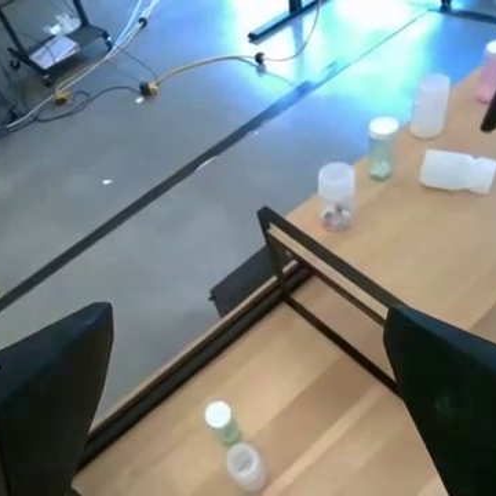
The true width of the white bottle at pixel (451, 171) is 3.4 centimeters.
